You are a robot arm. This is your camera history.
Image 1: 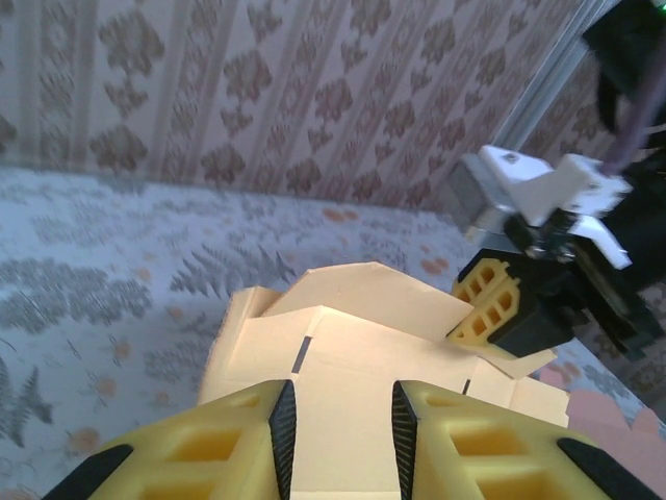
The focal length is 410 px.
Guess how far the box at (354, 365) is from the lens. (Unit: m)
0.229
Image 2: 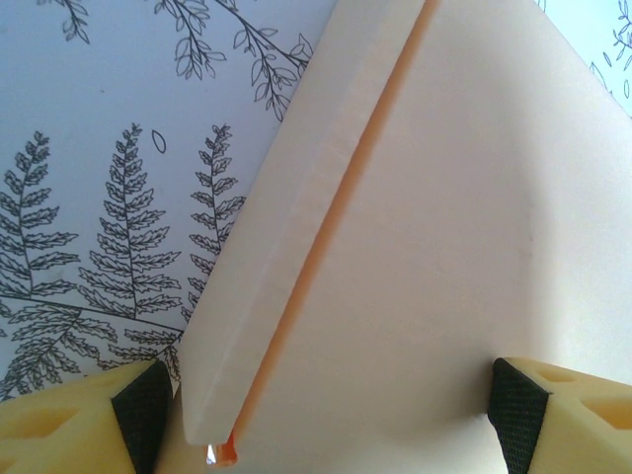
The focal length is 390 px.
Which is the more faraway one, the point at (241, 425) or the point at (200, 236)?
point at (200, 236)
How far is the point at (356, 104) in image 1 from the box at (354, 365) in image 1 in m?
0.516
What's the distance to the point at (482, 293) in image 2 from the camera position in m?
0.090
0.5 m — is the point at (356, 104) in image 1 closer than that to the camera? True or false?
false
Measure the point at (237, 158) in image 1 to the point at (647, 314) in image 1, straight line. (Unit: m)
0.554
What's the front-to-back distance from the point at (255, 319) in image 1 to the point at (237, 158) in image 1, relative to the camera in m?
0.435
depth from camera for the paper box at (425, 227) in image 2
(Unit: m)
0.080
